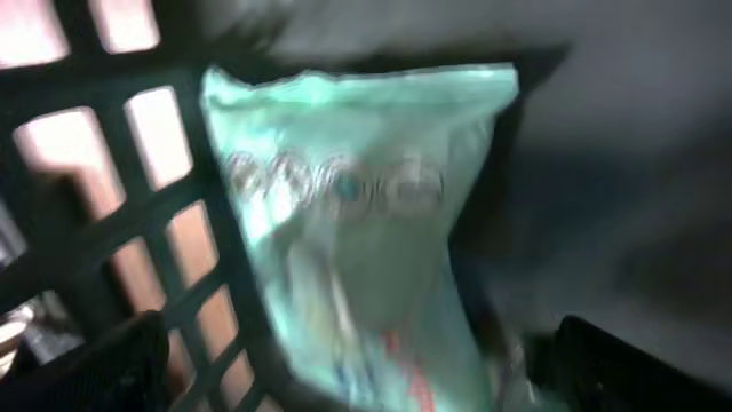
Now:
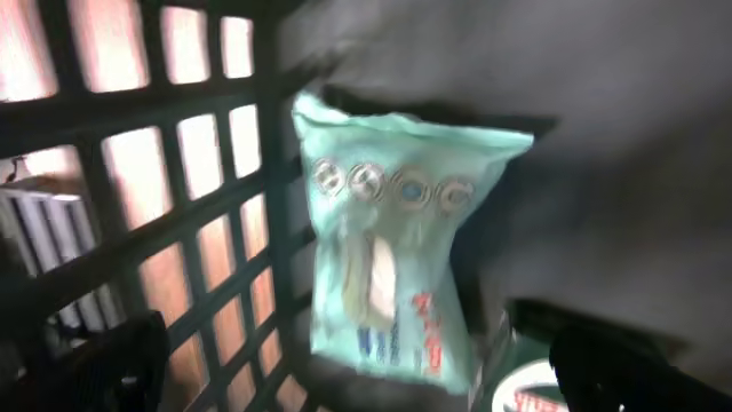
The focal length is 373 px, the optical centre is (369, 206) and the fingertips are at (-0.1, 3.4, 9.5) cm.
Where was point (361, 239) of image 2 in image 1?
[310, 260]
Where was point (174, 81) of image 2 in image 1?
out of view
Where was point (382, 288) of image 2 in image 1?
[345, 322]
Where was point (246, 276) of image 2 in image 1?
[188, 304]
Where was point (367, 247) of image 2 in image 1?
[321, 270]
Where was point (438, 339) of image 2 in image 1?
[425, 382]
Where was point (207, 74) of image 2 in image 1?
[67, 50]
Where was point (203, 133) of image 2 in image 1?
[89, 130]
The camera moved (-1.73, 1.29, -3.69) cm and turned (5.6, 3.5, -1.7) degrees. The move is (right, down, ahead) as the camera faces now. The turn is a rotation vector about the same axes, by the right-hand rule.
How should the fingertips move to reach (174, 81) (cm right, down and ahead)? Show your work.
Same point in image 1: out of view, so can't triangulate
Estimated depth ≈ 10.3 cm
Right of the camera = (x - centre x) * depth / focal length = (174 - 369) * 10.3 / 373 = -5.4 cm
Down from the camera = (y - centre y) * depth / focal length = (81 - 206) * 10.3 / 373 = -3.5 cm
Offset = (right, down, depth) - fingertips = (-5.4, -3.5, 10.3) - (-0.1, 3.4, 9.5) = (-5.3, -6.9, 0.8) cm
Between the fingers? no
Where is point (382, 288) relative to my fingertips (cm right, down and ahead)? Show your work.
Same point in image 1: (345, 322)
Lens distortion: small
Corrected for the turn = (345, 322) rotated by (-5.6, -3.5, 1.7) degrees = (317, 363)
Shift in y = 363 - 288 = 75 px
Pixels from centre = 363 - 206 = 157 px
Depth = (focal length * move down - pixels from centre * move ahead) / shift = (373 * 1.29 - 157 * (-3.69)) / 75 = (481.17 - (-579.33)) / 75 = 1060.5 / 75 = 14.1 cm
Right of the camera = (x - centre x) * depth / focal length = (382 - 369) * 14.1 / 373 = 0.5 cm
Down from the camera = (y - centre y) * depth / focal length = (288 - 206) * 14.1 / 373 = 3.1 cm
Offset = (right, down, depth) - fingertips = (0.5, 3.1, 14.1) - (-0.1, 3.4, 9.5) = (0.6, -0.3, 4.6) cm
Between the fingers? no
